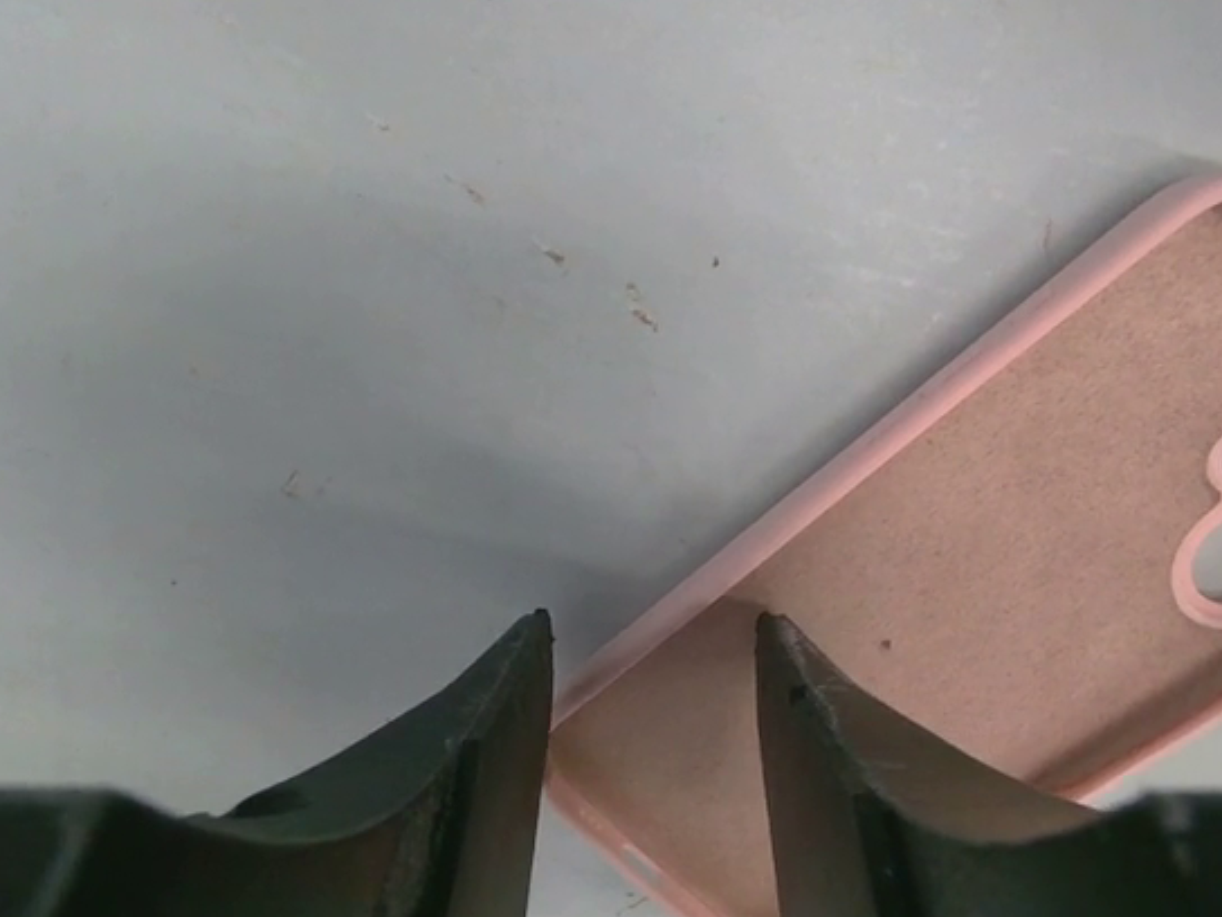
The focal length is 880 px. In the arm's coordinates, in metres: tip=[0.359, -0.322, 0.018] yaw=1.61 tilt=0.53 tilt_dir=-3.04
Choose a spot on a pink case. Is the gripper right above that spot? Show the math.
Pink case: at (987, 558)
Where the gripper would land: (654, 621)
Error right in the image: about 0.056 m
Error up in the image: about 0.013 m
Image right, in the arm's axes = (cos(yaw), sin(yaw)) = (cos(1.61), sin(1.61)) = (-0.039, 0.999)
Image up, in the arm's axes = (-sin(yaw), cos(yaw)) = (-0.999, -0.039)
Move = error right * image right + error up * image up = 0.056 * (-0.039, 0.999) + 0.013 * (-0.999, -0.039) = (-0.015, 0.055) m
Goal = tip + move = (0.359, -0.322) + (-0.015, 0.055) = (0.344, -0.267) m
Distance to move = sqrt((-0.015)^2 + 0.055^2) = 0.057 m
Lined up (within 0.02 m)? 0.057 >= 0.02, so no
